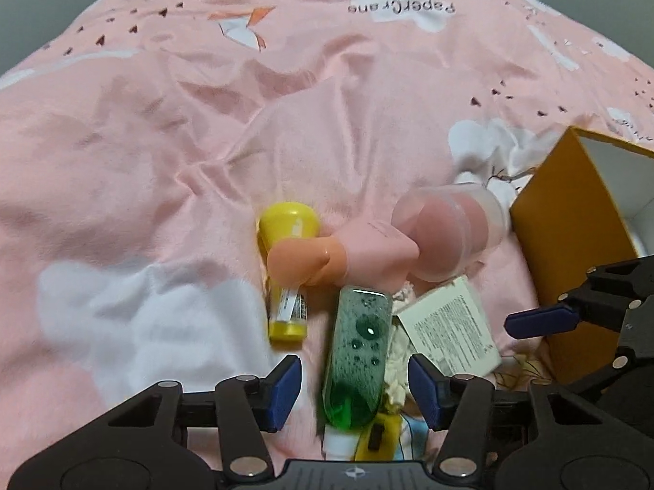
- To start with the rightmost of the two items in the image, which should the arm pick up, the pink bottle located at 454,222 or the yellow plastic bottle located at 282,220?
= the pink bottle
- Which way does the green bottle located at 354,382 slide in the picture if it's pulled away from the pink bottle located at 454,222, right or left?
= left
